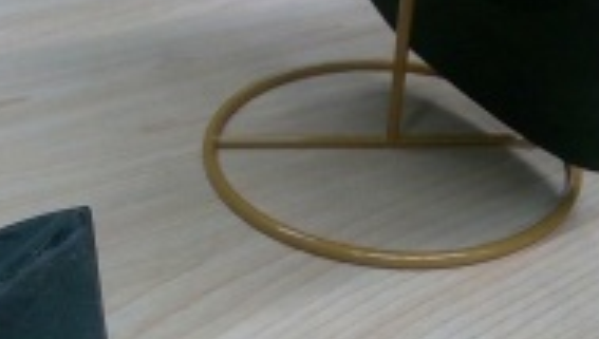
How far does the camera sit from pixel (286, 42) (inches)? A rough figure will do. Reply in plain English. From the lens, pixel (286, 42) is about 15 inches away.
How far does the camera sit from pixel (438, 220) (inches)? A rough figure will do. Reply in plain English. From the lens, pixel (438, 220) is about 10 inches away.
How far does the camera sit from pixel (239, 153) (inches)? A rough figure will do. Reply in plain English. From the lens, pixel (239, 153) is about 12 inches away.
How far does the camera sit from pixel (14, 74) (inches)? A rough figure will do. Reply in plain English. From the lens, pixel (14, 74) is about 14 inches away.
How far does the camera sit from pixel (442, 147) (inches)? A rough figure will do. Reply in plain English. From the lens, pixel (442, 147) is about 12 inches away.
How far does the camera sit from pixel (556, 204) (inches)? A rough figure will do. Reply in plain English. From the lens, pixel (556, 204) is about 10 inches away.
